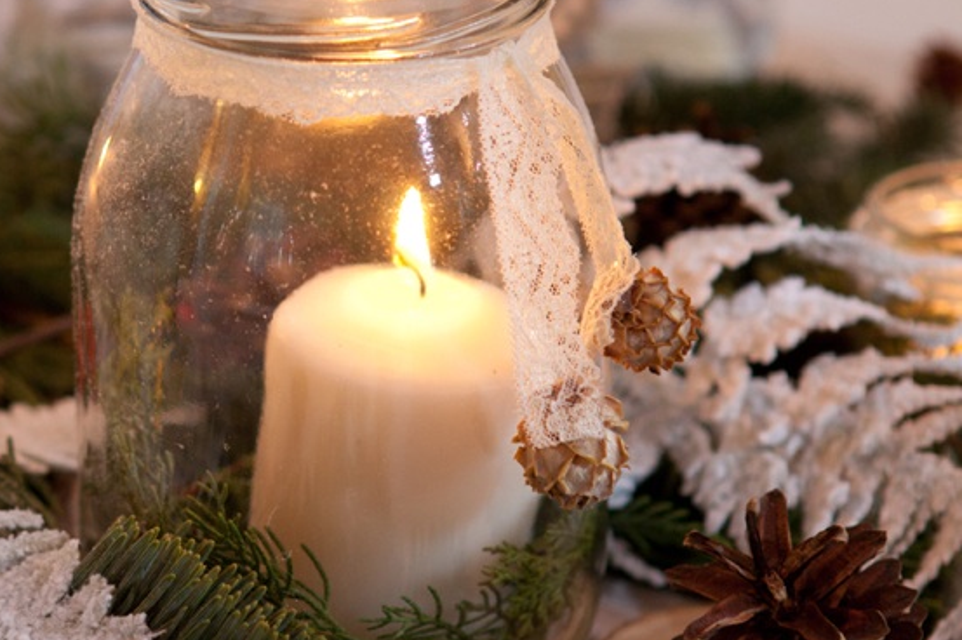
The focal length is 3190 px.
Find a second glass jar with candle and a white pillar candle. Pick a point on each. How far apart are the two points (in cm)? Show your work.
Second glass jar with candle: at (331, 225), depth ≈ 59.2 cm
White pillar candle: at (388, 430), depth ≈ 59.5 cm
Offset in the image plane ≈ 4.0 cm
Depth offset = 59.5 - 59.2 = 0.3 cm
Total distance = √(offset in the image plane² + depth offset²) = √(4.0² + 0.3²) = 4.0 cm
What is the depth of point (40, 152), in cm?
80.7
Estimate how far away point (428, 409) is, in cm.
59.4
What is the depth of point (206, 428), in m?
0.613
